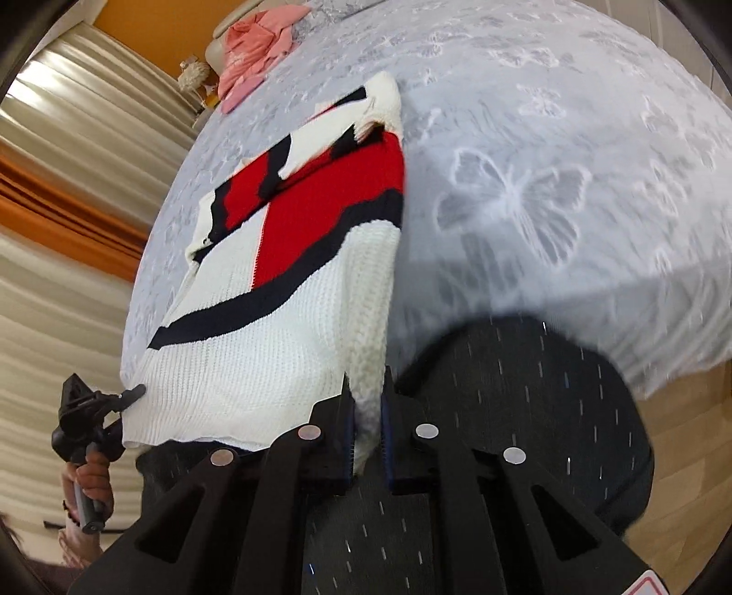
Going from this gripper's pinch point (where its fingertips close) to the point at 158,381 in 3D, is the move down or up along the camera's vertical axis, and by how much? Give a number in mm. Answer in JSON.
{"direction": "down", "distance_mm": 60}

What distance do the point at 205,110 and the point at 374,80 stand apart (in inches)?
85.21

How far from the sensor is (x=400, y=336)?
0.24 meters

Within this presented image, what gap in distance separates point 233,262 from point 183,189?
728mm

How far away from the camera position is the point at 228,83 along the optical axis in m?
1.05

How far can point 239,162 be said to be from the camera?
546 mm

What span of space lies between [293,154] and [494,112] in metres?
0.29

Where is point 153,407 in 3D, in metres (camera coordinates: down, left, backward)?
(0.128, 0.274, -0.270)

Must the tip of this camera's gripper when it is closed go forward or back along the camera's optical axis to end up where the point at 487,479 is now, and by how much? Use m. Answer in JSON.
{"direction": "back", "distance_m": 0.067}

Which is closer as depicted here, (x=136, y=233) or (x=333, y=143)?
(x=333, y=143)

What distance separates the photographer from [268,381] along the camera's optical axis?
239 mm

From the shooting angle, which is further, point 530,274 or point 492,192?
point 492,192

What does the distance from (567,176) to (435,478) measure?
0.884ft

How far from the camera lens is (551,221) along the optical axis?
0.19 metres

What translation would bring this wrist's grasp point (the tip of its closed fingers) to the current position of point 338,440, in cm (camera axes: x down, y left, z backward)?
(0.3, 1.0, 5.1)

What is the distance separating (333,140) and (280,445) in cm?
37.2

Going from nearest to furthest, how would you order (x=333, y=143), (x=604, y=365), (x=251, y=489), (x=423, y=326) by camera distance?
(x=251, y=489) < (x=604, y=365) < (x=423, y=326) < (x=333, y=143)

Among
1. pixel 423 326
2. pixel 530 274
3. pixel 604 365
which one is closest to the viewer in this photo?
pixel 604 365

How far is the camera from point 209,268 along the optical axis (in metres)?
0.40

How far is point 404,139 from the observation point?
0.31m

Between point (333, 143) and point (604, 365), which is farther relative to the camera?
point (333, 143)

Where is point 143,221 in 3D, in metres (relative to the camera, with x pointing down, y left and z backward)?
(-0.542, 1.411, -1.311)

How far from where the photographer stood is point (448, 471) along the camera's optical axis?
0.06 meters

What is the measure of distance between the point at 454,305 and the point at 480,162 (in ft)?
0.51

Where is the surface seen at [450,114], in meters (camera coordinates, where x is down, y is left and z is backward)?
(-0.243, -0.104, -0.286)

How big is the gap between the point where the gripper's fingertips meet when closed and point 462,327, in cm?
10.9

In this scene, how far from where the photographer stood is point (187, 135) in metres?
1.62
